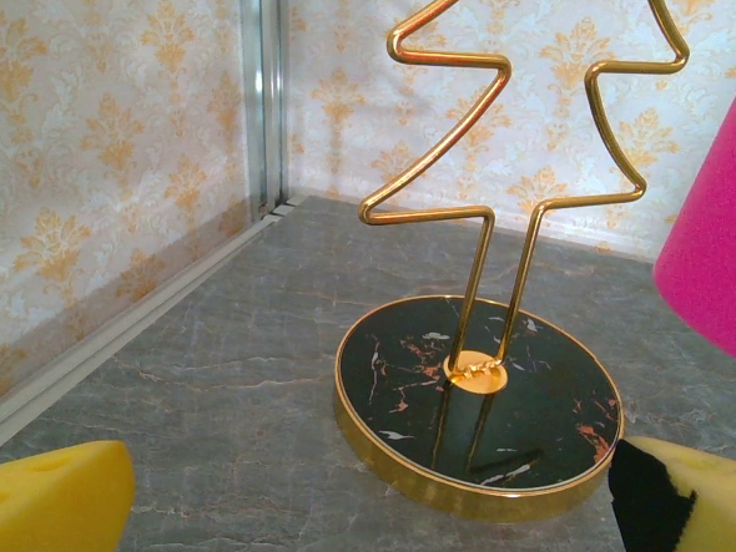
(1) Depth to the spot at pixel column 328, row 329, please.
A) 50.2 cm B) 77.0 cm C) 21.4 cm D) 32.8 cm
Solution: D)
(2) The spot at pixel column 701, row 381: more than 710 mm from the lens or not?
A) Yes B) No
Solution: B)
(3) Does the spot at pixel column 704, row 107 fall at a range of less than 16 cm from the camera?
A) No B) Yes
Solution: A)
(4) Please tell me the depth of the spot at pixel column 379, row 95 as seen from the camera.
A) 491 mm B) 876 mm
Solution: A)
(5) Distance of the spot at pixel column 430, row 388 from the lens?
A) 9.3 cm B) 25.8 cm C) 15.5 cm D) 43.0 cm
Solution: B)
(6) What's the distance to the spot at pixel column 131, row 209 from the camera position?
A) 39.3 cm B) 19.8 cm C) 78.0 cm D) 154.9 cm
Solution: A)
